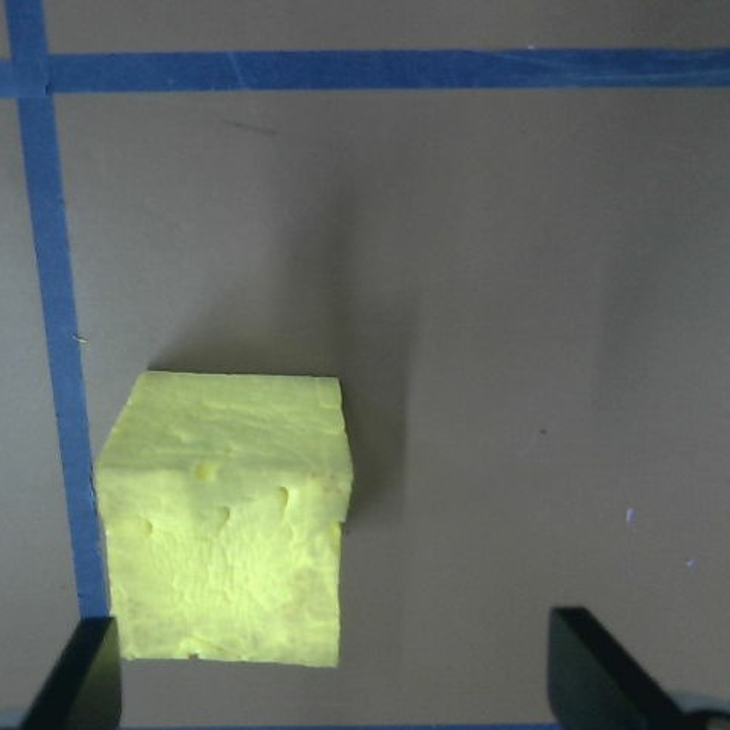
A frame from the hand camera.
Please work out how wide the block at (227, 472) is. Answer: 2.3 in
